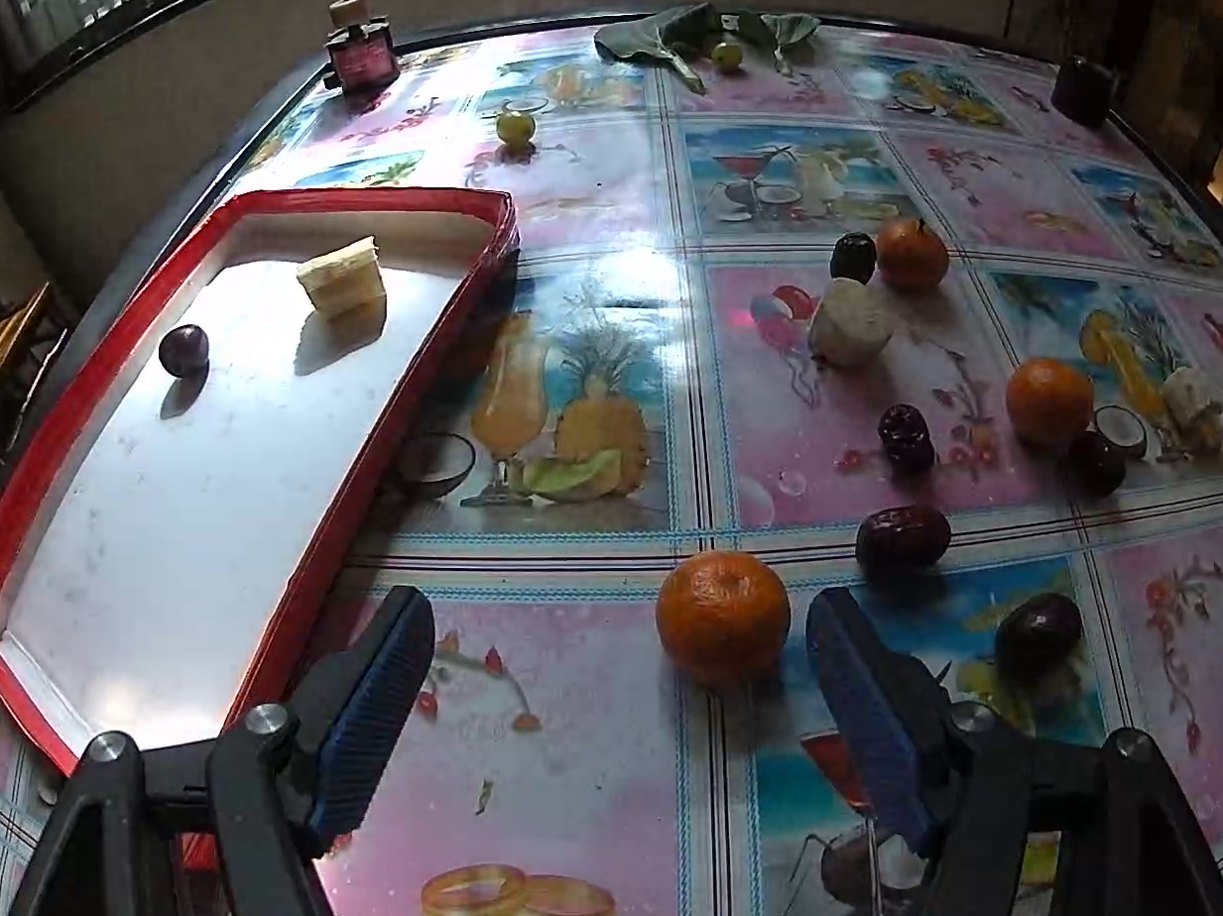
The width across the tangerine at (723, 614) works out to 35 mm.
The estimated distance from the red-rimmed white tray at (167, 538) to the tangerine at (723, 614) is 214 mm.
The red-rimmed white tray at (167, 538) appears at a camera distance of 194 mm.
